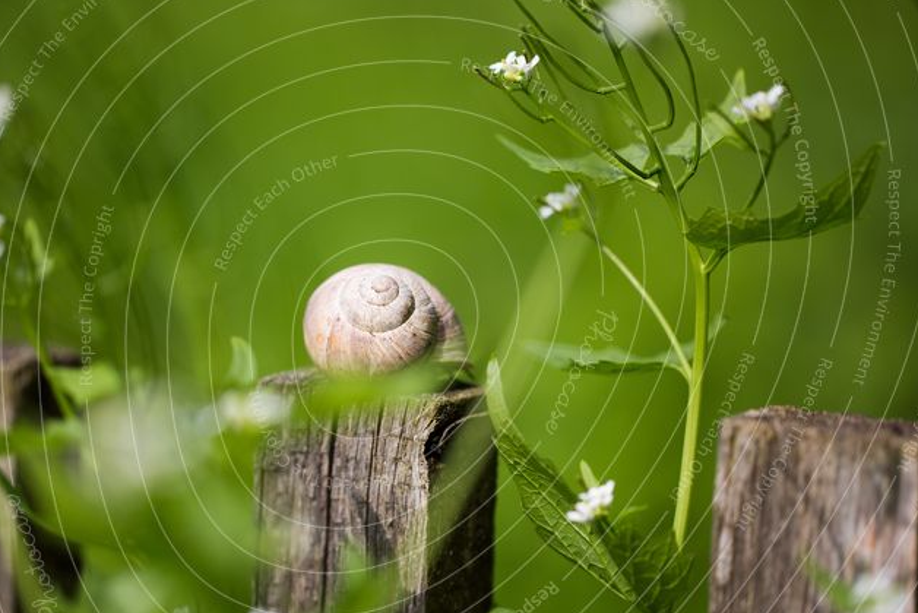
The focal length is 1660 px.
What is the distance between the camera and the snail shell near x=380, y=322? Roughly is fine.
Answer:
374 mm
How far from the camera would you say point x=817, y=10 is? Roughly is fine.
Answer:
447 mm
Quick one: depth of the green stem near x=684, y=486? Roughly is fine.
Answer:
370 mm
